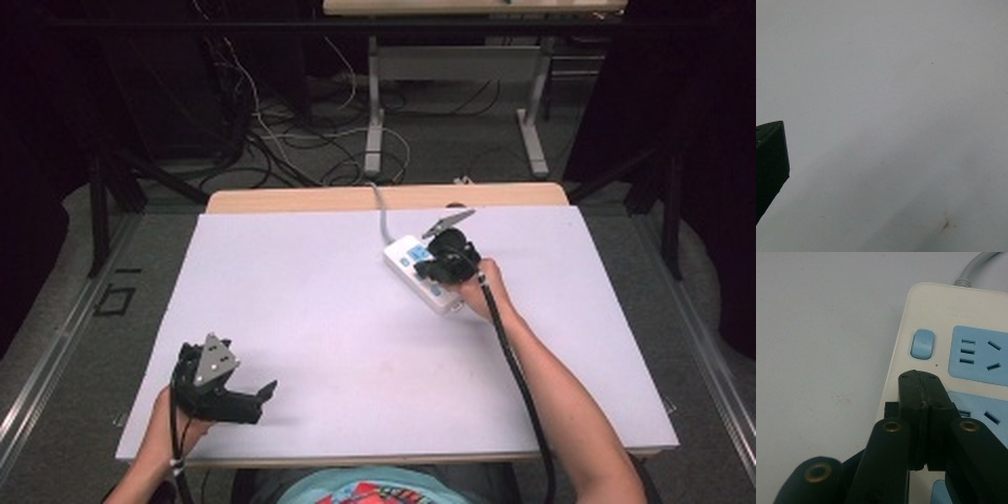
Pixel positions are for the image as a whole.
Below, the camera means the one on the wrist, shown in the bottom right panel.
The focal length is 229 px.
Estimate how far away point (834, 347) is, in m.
0.165
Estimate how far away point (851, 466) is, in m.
0.065
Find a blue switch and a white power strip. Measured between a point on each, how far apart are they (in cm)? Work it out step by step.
Blue switch: at (923, 343), depth ~ 12.6 cm
White power strip: at (967, 310), depth ~ 13.8 cm
Difference in the image plane ~ 3.6 cm
Depth difference = 13.8 - 12.6 = 1.2 cm
Straight-line distance = sqrt(difference in the image plane**2 + depth difference**2) = sqrt(3.6**2 + 1.2**2) = 3.8 cm
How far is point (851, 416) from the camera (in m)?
0.141
